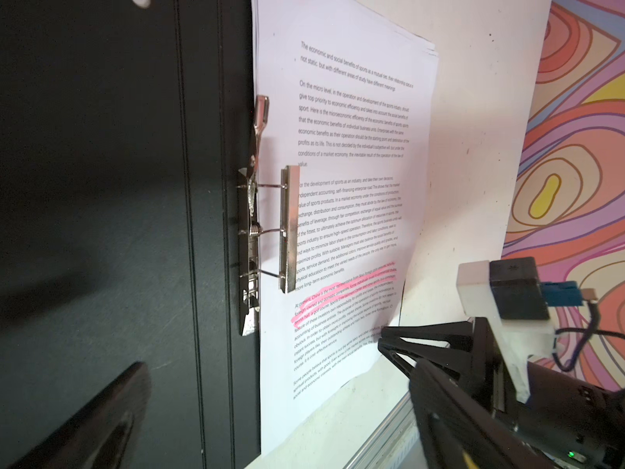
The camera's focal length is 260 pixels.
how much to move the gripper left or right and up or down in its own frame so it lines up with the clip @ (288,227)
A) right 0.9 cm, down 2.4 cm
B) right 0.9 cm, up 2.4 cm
B) right 0.9 cm, up 2.4 cm
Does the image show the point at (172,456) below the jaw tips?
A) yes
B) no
A) yes
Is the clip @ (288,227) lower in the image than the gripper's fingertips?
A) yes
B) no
B) no
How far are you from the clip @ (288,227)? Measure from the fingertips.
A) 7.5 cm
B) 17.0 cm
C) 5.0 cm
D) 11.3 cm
A) 7.5 cm
